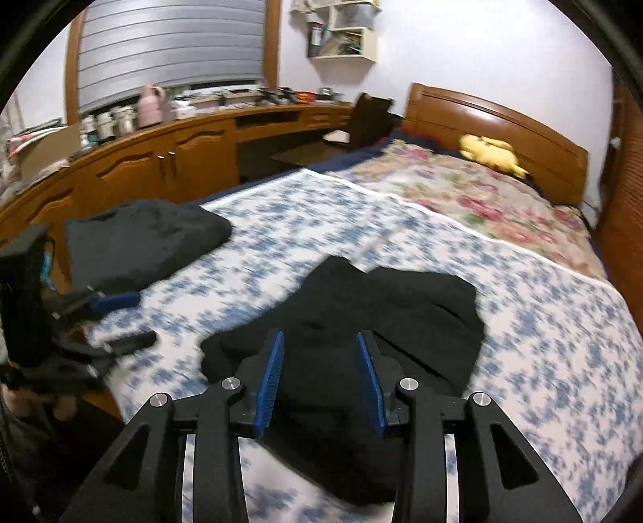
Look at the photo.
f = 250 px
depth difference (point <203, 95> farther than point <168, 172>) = 26.9cm
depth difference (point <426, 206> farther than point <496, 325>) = 37.2cm
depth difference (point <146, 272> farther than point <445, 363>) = 8.4cm
